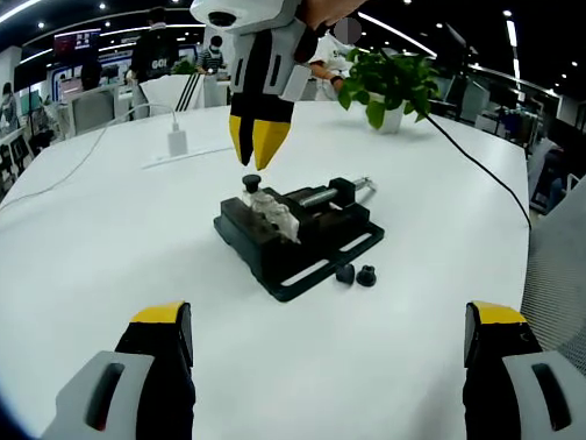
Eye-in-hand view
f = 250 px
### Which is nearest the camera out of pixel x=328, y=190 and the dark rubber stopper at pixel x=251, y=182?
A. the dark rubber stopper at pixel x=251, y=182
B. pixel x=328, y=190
A

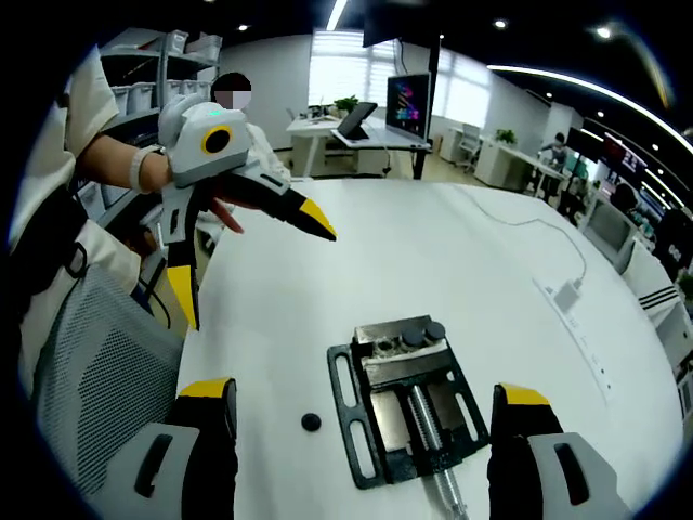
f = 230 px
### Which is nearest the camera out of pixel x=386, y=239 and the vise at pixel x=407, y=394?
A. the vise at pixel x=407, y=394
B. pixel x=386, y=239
A

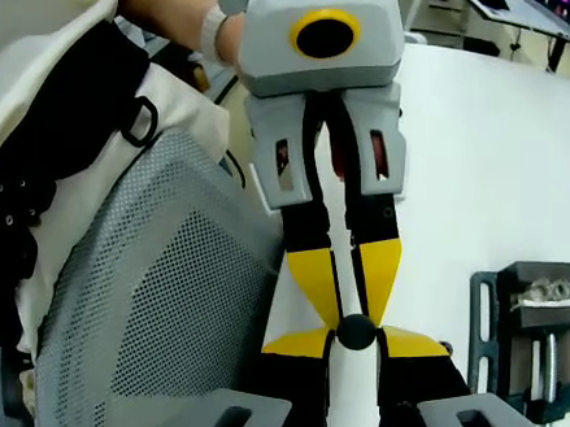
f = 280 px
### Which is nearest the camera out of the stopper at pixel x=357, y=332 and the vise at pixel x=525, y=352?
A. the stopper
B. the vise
A

